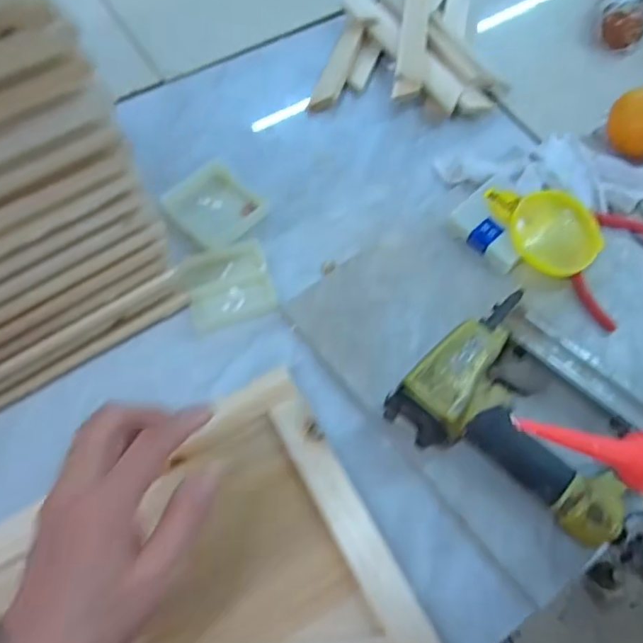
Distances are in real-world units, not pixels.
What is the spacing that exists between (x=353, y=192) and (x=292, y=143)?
0.09 metres

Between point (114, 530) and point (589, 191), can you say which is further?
point (589, 191)

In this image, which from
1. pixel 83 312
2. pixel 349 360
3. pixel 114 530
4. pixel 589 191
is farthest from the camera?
pixel 589 191

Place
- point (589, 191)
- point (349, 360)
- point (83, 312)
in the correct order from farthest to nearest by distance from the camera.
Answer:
point (589, 191)
point (349, 360)
point (83, 312)

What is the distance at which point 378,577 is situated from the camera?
367mm

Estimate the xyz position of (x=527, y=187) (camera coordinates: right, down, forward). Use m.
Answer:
(0.197, -0.127, 0.506)

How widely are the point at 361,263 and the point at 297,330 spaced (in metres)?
0.09

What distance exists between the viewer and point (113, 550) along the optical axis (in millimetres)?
249

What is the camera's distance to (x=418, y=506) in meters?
0.40

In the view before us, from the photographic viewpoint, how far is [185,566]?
1.231 feet

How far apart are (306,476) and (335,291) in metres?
0.16

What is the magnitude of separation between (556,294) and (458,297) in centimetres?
8.5

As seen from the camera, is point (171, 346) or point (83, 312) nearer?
point (83, 312)

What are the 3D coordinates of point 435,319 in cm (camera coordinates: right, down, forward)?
(9.9, -0.2, 46.2)

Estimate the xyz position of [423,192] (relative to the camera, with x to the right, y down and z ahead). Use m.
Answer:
(0.102, -0.126, 0.527)

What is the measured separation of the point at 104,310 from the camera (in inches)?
16.44

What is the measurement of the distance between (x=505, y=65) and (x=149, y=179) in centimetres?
43.0

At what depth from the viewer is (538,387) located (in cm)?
43.9

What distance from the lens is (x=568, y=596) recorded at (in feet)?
2.37

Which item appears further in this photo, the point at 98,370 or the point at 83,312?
the point at 98,370

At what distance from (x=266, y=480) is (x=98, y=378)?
0.525 feet

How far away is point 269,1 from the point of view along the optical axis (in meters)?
0.79

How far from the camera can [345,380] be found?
1.442 feet
